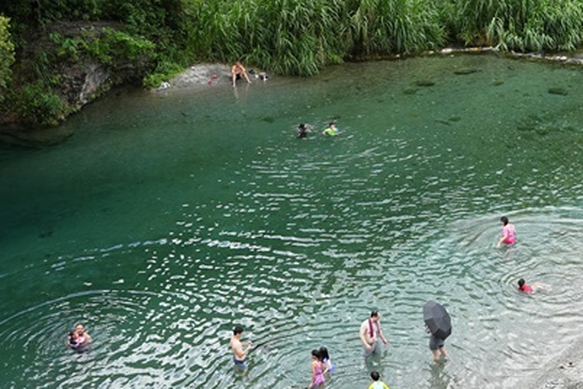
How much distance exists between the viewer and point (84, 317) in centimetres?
1745

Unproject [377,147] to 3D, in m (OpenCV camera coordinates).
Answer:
(2.73, -1.47, 24.16)

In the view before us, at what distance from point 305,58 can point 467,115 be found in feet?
26.6

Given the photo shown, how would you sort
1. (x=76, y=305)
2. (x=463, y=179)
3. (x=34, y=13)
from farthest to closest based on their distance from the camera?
(x=34, y=13), (x=463, y=179), (x=76, y=305)

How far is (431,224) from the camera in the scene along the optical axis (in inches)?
756

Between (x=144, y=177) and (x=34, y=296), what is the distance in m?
6.50

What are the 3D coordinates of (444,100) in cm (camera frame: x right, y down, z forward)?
(546, -334, 2718)

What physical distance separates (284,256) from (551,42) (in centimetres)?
1816

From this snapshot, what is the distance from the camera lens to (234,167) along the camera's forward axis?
24158 millimetres

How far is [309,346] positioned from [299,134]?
11.5 m

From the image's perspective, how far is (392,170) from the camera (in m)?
22.5

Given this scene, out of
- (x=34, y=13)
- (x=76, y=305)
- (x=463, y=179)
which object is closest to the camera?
(x=76, y=305)

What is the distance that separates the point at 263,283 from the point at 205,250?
247 centimetres

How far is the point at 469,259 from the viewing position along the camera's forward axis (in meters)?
17.3

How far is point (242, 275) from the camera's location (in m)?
18.2

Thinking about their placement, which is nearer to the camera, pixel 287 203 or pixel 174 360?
pixel 174 360

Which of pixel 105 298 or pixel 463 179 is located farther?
pixel 463 179

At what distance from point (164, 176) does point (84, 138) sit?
198 inches

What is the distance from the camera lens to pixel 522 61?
99.8 ft

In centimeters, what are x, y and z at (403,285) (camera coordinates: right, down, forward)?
(246, 197, 1677)

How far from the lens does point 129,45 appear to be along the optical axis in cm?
3146

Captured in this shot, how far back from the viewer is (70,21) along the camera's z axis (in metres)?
31.5
